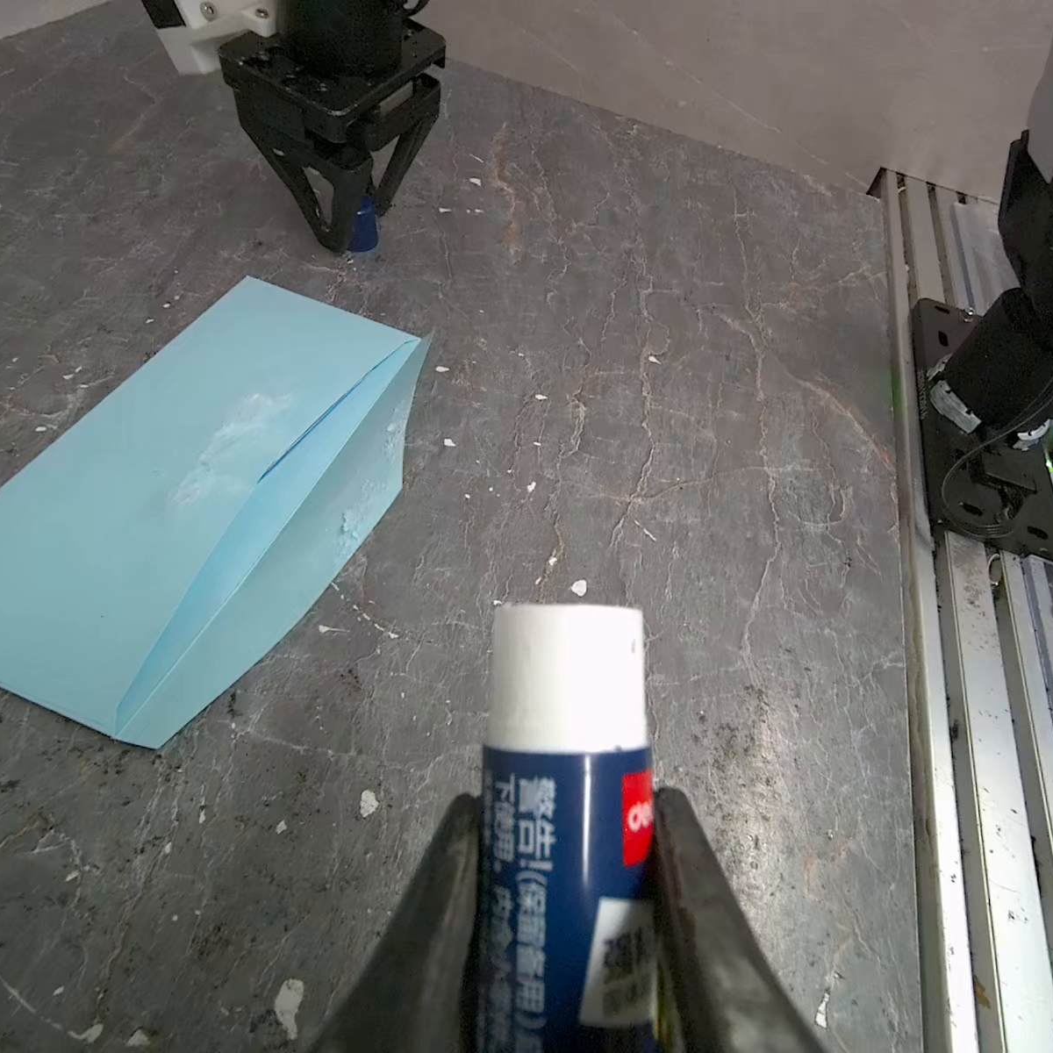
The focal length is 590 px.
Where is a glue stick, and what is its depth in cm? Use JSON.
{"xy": [568, 970], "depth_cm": 6.6}
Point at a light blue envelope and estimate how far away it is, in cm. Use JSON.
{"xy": [124, 579], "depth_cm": 23.0}
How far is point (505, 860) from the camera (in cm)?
7.6
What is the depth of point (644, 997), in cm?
6.5
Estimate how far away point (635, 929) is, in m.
0.07
